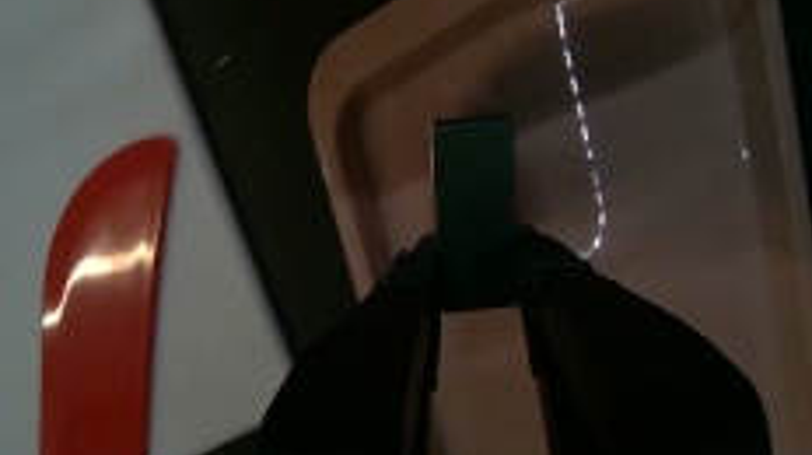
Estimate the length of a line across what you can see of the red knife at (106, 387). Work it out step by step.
Actual size ≈ 3.9 cm
Endpoints: (42, 383), (147, 391)
Size in the image = √((147 - 42)² + (391 - 383)²) = 105 px
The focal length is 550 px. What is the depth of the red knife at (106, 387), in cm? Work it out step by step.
Depth = focal length · actual size / size in the image = 550 · 3.9 / 105 = 20.4 cm
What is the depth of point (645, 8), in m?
0.176
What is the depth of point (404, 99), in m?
0.182
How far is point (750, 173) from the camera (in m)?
0.183
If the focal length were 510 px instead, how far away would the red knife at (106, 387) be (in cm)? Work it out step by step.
Depth = focal length · actual size / size in the image = 510 · 3.9 / 105 = 18.9 cm
